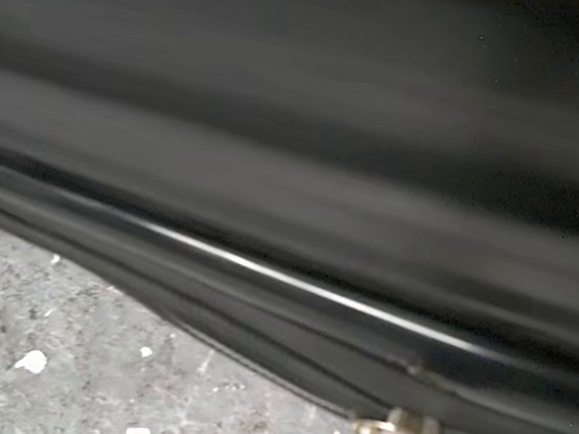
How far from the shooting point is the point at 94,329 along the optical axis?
9.32 inches

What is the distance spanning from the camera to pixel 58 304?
0.245 meters

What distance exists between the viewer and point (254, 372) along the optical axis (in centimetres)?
21.2

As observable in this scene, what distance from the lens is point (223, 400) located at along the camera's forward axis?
212 millimetres

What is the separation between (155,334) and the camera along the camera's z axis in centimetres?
22.8

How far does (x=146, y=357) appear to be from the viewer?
22.6cm
